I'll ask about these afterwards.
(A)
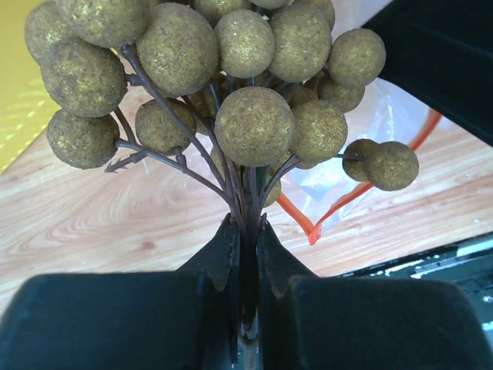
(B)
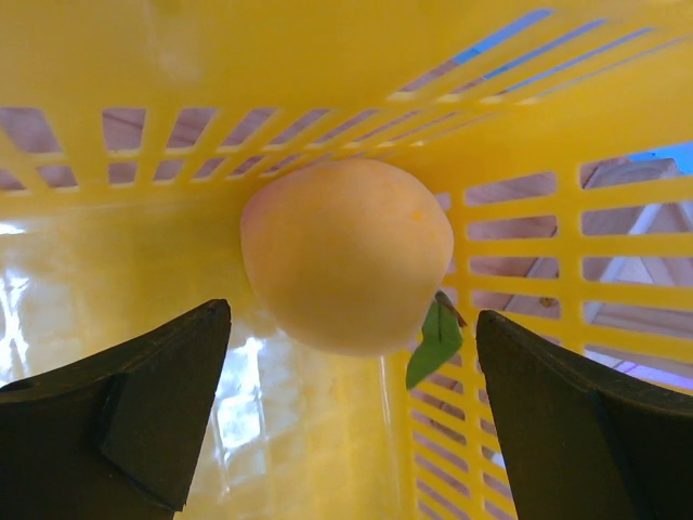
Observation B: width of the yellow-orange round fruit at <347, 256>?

8 cm.

